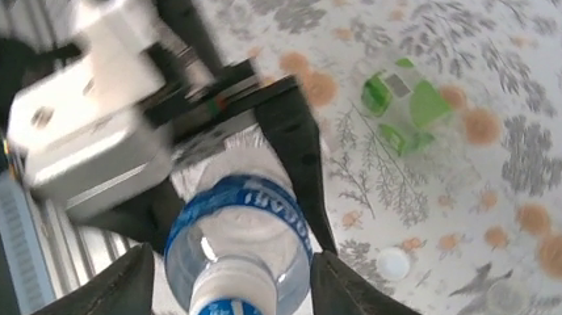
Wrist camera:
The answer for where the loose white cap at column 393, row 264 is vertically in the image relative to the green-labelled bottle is down.
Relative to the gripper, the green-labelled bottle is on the right.
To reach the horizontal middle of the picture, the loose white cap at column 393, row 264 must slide left.
